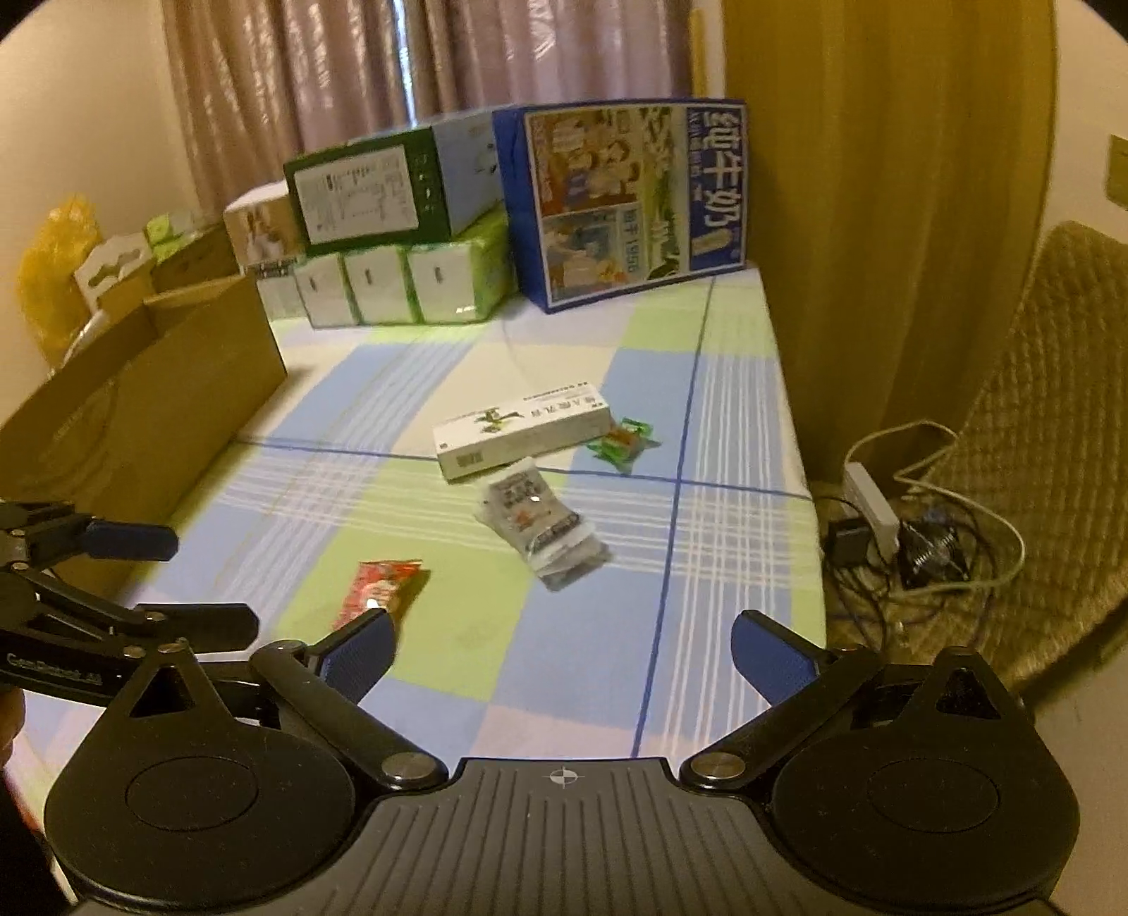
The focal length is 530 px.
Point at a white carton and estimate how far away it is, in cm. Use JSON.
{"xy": [491, 437], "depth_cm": 36.4}
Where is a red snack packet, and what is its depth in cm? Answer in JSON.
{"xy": [378, 580], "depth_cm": 29.2}
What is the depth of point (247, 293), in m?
0.438
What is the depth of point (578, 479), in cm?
36.4
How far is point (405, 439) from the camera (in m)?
0.419
